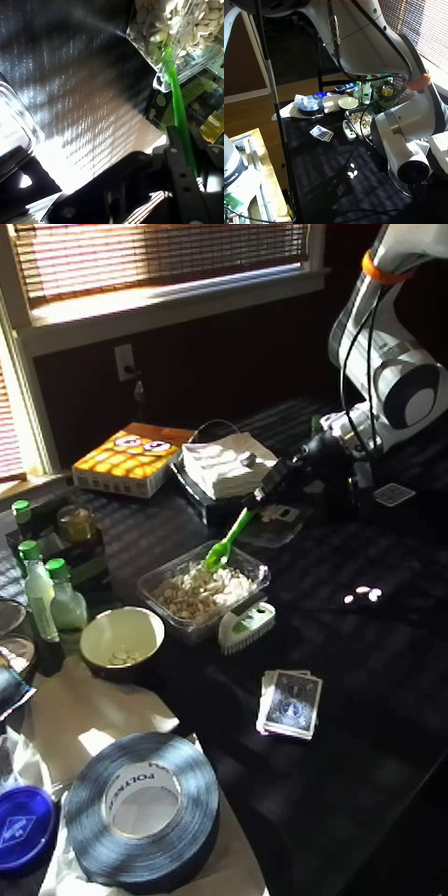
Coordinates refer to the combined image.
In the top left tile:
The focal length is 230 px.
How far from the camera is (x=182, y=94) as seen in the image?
1.338 ft

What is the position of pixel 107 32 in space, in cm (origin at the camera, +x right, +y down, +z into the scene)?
(-0.4, -7.5, 22.0)

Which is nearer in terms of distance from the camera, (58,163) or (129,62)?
(129,62)

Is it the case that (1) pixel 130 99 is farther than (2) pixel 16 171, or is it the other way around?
(1) pixel 130 99

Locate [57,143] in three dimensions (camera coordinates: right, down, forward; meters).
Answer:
(-0.066, 0.039, 0.293)

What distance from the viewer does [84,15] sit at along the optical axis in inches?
7.37

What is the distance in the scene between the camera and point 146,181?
0.119 metres

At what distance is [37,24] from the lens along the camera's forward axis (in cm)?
16.4

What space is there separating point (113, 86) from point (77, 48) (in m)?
0.101

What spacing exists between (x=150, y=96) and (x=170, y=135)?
11.37 inches

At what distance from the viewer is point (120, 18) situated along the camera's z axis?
0.220 meters

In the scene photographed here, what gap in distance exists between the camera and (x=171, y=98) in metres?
0.409

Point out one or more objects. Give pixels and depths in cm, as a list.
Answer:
- spoon (178,104): 16.9 cm

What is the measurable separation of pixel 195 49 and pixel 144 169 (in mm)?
220

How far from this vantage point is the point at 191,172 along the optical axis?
0.096m

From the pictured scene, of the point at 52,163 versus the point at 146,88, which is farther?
the point at 146,88

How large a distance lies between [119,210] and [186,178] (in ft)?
0.108

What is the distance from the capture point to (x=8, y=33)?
154 millimetres
